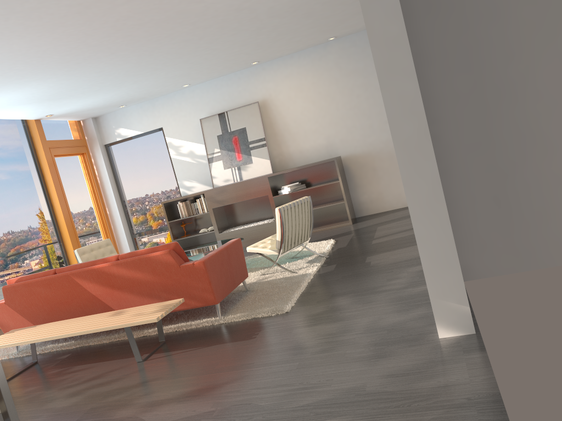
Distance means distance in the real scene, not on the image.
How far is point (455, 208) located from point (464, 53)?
3.93 ft

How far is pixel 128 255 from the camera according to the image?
184 inches

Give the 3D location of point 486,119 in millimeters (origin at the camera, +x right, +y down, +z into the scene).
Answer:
(1587, -668, 3757)

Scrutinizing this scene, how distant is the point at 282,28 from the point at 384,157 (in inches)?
117

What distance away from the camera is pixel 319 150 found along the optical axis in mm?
8859

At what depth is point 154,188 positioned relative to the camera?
32.6 feet

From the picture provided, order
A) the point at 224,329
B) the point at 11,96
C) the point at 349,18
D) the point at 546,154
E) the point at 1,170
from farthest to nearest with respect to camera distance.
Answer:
the point at 1,170 → the point at 349,18 → the point at 11,96 → the point at 224,329 → the point at 546,154

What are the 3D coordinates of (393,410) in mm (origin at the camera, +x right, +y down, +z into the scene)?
(557, 1008, 2402)

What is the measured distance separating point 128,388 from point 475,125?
329 centimetres

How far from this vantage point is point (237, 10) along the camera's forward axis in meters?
5.65

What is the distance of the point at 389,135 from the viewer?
27.9 ft

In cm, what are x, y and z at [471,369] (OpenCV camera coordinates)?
(101, 87, 259)

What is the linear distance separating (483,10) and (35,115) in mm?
7426

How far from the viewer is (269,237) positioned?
631cm

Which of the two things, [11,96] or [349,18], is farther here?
[349,18]

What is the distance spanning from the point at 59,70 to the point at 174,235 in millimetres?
3882

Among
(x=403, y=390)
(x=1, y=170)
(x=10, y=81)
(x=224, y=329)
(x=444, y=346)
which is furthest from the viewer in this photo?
(x=1, y=170)

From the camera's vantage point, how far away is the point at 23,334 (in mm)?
4646

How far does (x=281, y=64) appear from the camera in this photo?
346 inches

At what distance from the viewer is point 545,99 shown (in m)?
3.63

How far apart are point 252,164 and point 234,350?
5.43 metres

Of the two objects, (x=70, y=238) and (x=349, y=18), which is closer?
(x=349, y=18)

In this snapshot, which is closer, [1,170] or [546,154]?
[546,154]
